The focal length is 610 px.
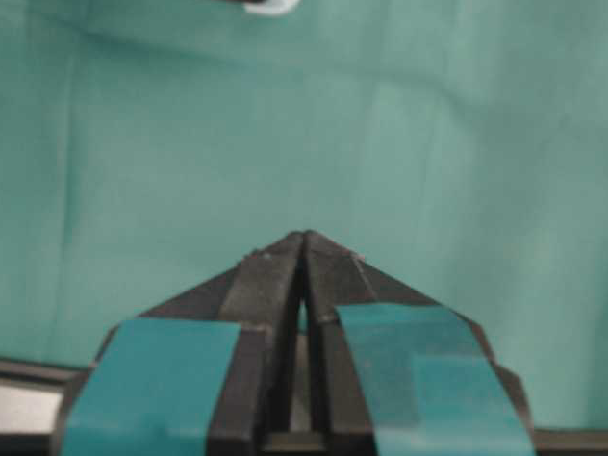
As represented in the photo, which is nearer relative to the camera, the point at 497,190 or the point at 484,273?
the point at 484,273

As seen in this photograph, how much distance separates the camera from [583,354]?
0.092 m

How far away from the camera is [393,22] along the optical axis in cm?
41.6

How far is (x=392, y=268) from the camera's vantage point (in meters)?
0.443

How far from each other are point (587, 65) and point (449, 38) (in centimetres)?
10.0

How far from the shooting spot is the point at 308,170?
1.401ft

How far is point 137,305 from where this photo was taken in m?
0.133

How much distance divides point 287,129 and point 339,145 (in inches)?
1.49

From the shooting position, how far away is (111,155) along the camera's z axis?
0.419 meters

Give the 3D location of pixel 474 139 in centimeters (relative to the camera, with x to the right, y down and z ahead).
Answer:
(12.0, -6.2, 43.1)

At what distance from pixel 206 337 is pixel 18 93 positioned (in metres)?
0.405

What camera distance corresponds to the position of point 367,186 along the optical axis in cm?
43.1

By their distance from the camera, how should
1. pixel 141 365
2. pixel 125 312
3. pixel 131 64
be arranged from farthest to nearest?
pixel 131 64
pixel 125 312
pixel 141 365

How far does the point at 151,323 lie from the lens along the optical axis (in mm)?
66

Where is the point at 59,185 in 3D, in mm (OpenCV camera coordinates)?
(-169, -30, 420)

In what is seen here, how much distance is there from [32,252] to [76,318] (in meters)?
0.357

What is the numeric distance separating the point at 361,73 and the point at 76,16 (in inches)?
7.65

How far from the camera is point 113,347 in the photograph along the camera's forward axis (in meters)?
0.065

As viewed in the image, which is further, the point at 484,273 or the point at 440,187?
the point at 440,187

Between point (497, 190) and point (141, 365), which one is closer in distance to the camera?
point (141, 365)

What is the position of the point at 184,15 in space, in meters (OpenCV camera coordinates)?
(-0.080, -0.142, 0.407)

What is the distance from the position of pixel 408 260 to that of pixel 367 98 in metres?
0.118

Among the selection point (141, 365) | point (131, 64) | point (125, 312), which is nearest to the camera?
point (141, 365)
